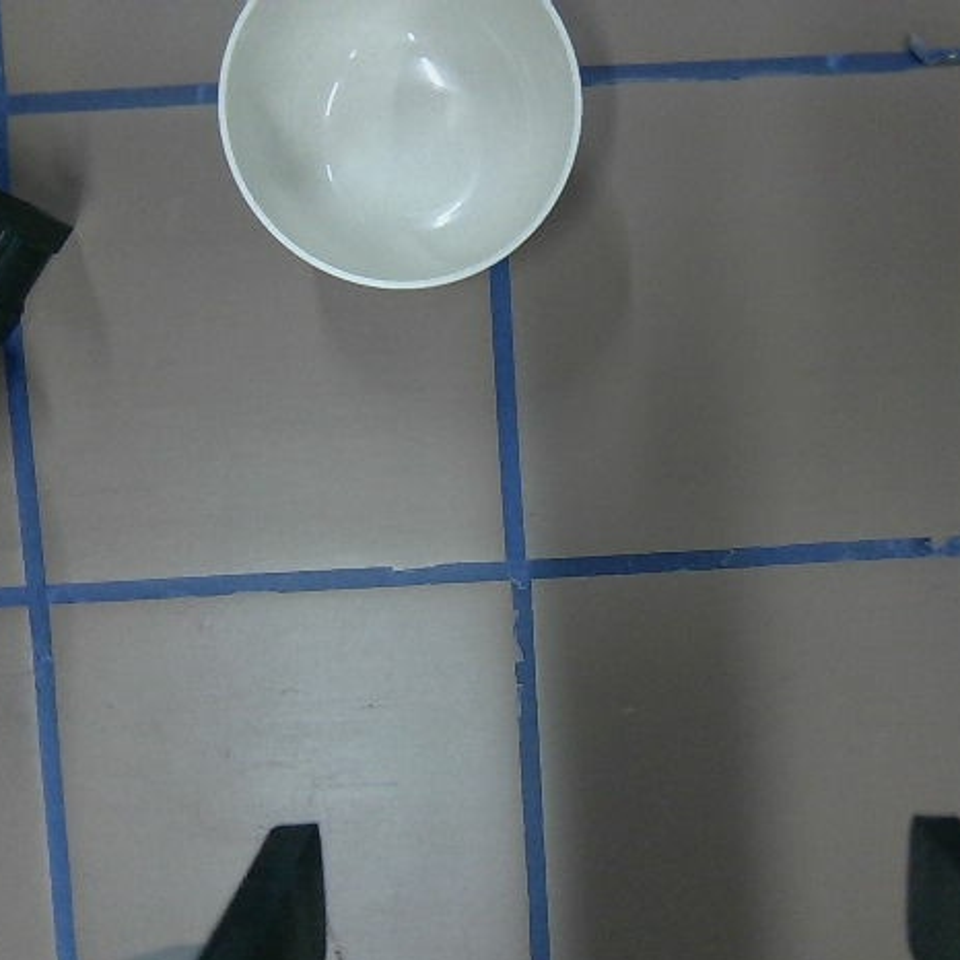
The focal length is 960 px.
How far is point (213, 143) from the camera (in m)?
0.459
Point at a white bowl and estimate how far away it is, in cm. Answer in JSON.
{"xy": [402, 134], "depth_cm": 45.2}
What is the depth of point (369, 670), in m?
0.477
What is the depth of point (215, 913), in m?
0.485
